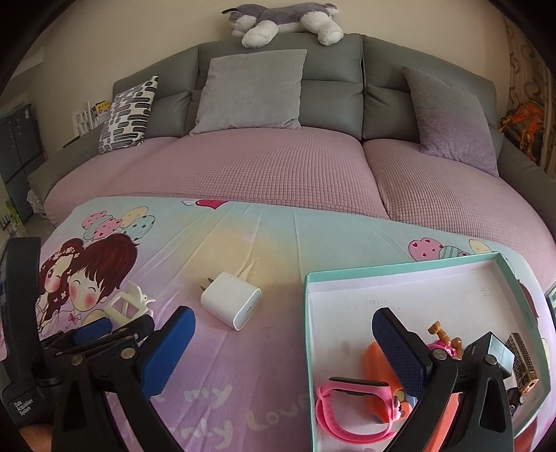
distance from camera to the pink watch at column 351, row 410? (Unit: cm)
Its depth is about 12.3 cm.

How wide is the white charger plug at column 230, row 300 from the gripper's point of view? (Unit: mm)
48 mm wide.

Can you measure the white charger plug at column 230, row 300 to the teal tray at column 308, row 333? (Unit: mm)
It's about 72 mm.

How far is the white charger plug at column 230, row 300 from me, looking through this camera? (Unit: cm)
I'd say 17.8 cm.

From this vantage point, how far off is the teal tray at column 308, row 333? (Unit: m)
Roughly 0.150 m.

